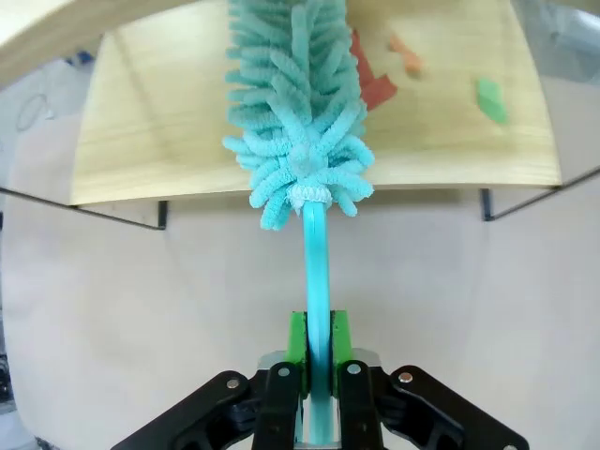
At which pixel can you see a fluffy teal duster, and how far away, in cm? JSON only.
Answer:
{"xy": [300, 123], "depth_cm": 13.3}

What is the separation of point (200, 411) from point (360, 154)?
116 mm

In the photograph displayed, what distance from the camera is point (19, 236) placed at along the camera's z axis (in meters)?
0.465

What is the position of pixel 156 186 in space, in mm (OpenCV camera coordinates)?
(-107, -35, 240)

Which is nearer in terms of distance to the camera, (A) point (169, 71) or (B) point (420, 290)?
(A) point (169, 71)

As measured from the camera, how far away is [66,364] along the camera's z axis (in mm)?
423

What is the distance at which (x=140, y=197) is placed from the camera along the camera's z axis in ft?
0.792

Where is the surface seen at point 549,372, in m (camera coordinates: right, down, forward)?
(0.316, 0.176, 0.315)

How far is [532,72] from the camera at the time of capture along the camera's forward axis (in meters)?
0.201

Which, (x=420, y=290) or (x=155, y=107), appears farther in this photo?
(x=420, y=290)

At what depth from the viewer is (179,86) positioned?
0.247 m

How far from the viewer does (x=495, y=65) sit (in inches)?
8.17

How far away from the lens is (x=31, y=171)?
47.4cm

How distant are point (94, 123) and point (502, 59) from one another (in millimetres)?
351

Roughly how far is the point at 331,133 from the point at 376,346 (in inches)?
11.35

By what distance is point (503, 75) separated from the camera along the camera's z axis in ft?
0.674

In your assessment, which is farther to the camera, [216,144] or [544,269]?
[544,269]

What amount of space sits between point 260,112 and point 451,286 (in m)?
0.302
